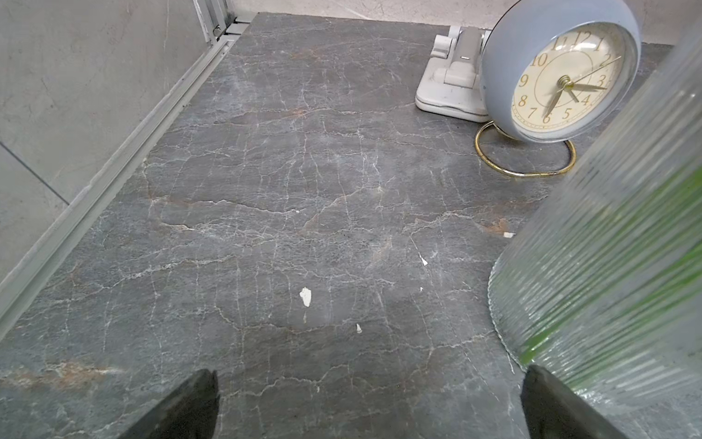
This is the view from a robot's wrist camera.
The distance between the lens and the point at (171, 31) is 37 cm.
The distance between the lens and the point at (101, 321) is 18 cm.
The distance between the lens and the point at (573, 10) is 16 cm.
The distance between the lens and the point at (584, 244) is 11 cm.
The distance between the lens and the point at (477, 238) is 19 cm.
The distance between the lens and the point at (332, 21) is 37 cm.
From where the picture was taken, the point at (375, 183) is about 22 cm away.
